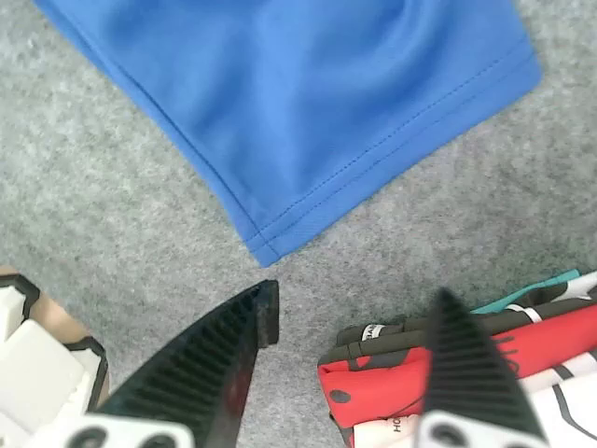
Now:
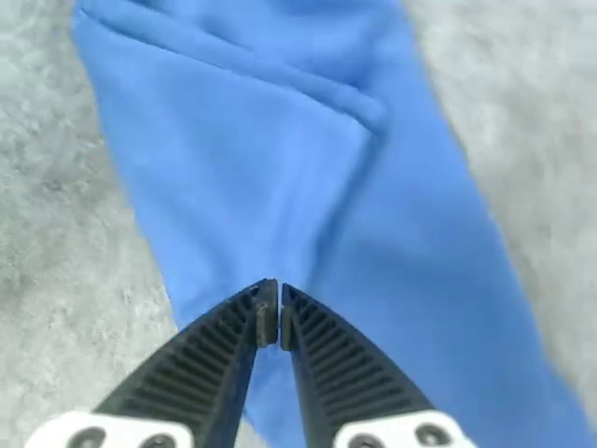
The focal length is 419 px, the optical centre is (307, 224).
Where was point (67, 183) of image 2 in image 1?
out of view
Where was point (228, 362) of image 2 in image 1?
on the gripper
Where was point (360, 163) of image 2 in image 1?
out of view
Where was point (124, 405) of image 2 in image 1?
on the gripper
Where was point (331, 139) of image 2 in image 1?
out of view
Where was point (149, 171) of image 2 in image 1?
out of view
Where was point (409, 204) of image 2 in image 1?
out of view
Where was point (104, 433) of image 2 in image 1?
on the gripper
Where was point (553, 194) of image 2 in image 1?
out of view
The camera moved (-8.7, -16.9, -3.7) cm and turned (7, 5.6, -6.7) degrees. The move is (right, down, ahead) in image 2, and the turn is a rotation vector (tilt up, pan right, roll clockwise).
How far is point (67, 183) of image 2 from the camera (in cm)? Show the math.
In image 1: out of view, so can't triangulate
Estimated depth ≈ 17.2 cm
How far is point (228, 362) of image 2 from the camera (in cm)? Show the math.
In image 1: it moves with the camera, so can't triangulate
Estimated depth ≈ 9.5 cm
